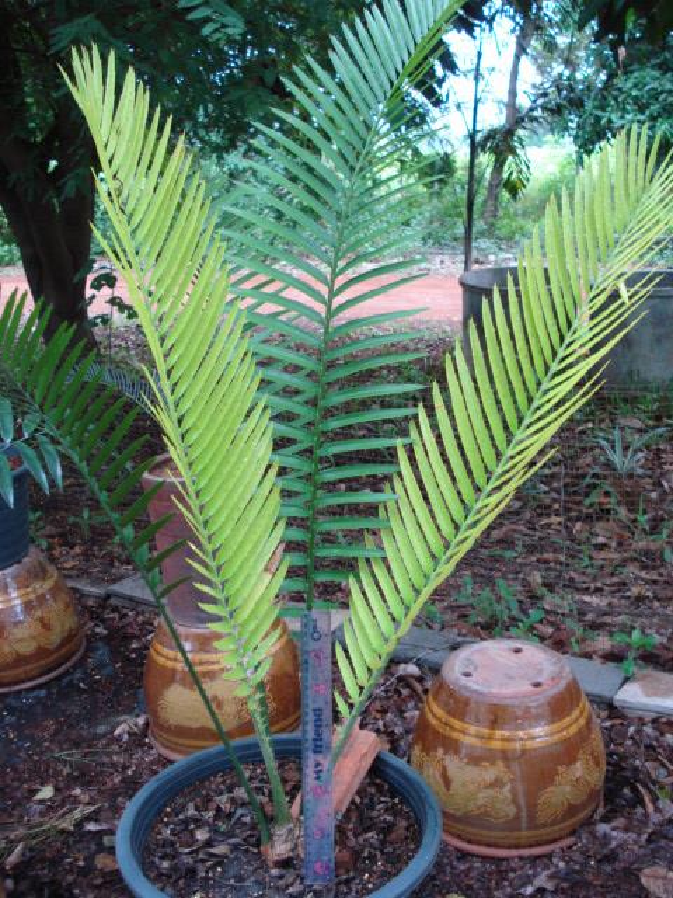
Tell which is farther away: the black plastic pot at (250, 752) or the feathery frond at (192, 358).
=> It would be the black plastic pot.
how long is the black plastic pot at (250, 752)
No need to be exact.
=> 0.4 m end to end.
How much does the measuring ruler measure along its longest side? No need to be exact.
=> It's 0.3 m long.
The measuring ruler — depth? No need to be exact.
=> The camera is 1.6 m from the measuring ruler.
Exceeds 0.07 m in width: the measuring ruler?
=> Nope
